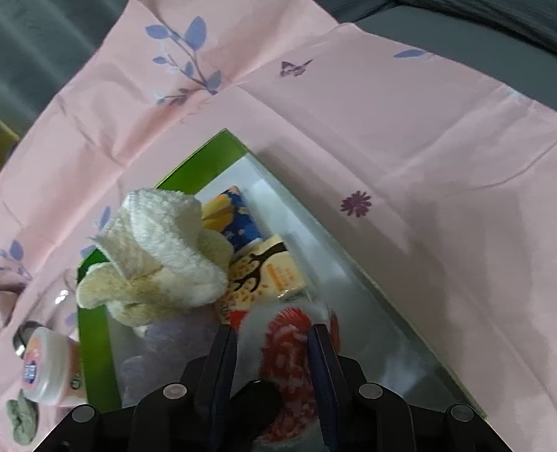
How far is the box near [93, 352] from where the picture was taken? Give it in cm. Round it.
Around 20cm.
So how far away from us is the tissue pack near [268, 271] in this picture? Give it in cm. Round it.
21cm from the camera.
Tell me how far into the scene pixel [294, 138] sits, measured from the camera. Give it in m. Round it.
It's about 0.33m away.
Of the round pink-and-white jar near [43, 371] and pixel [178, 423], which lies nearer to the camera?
Going with pixel [178, 423].
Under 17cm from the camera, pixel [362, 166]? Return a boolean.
false
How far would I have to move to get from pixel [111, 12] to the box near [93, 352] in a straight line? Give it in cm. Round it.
roughly 98cm
